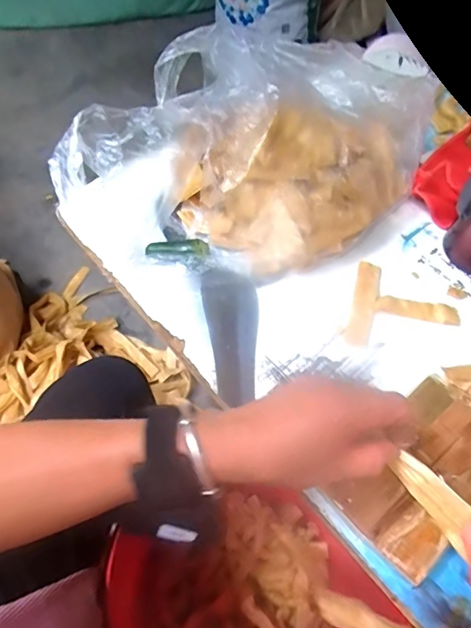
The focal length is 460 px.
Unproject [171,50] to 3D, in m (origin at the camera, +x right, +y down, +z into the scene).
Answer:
(-0.076, -0.315, 0.556)

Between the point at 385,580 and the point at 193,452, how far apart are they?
0.18 metres

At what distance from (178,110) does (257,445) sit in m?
0.37

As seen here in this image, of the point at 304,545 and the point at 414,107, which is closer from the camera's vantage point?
the point at 414,107

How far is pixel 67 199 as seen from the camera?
453mm

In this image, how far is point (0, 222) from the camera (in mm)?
1290

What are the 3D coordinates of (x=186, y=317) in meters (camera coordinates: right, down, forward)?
(-0.047, 0.003, 0.440)

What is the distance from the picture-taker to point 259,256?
1.574 ft

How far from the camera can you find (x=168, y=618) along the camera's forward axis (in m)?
0.58

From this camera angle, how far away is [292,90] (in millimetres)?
483

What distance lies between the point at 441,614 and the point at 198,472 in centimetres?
20.5

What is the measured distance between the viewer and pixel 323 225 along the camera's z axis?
1.573 ft

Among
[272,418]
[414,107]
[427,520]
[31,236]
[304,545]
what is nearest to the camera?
[272,418]

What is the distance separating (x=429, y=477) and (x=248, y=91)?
40.5cm

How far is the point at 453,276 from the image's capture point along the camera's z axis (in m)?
0.49

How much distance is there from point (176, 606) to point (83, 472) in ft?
1.41

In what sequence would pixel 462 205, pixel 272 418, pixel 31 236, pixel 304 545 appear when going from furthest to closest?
pixel 31 236
pixel 304 545
pixel 462 205
pixel 272 418

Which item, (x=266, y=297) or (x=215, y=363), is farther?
(x=266, y=297)

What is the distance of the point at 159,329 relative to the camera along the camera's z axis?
17.39 inches

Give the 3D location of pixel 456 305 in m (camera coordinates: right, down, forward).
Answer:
(0.223, -0.008, 0.469)

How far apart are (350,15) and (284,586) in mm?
1787

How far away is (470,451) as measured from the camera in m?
0.33

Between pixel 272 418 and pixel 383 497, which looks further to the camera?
pixel 383 497
